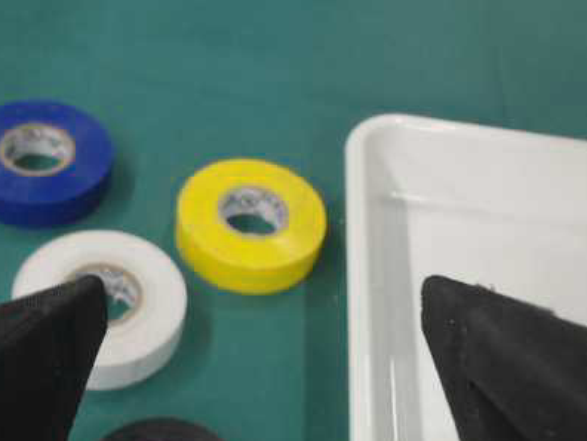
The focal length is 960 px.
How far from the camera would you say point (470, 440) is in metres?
0.131

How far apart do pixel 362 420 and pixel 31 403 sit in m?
0.256

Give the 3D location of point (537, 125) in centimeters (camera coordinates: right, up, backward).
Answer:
(14.6, 5.7, -57.8)

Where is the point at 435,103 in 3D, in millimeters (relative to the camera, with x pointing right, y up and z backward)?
(84, 70, -576)

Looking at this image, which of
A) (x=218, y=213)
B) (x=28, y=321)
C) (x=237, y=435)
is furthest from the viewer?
(x=218, y=213)

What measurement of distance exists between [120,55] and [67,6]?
54 millimetres

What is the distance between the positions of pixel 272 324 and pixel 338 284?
1.71 inches

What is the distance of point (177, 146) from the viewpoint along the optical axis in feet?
1.681

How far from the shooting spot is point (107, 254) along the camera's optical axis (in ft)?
1.419

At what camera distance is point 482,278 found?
484 millimetres

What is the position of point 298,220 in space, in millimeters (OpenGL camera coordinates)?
(3, 0, -466)

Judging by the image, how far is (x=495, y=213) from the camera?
51.6 cm

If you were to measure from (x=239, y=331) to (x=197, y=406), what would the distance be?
45mm

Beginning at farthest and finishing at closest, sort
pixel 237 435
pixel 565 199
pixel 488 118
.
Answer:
1. pixel 488 118
2. pixel 565 199
3. pixel 237 435

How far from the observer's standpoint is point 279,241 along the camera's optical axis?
45.5 centimetres

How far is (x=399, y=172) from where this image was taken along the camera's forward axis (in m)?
0.502

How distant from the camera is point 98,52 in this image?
0.554 metres

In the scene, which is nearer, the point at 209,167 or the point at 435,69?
the point at 209,167

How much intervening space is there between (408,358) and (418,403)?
0.024 meters

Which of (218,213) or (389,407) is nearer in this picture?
(389,407)

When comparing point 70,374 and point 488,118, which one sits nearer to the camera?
point 70,374

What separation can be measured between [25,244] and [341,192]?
16.4cm

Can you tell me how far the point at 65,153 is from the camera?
47.8 cm
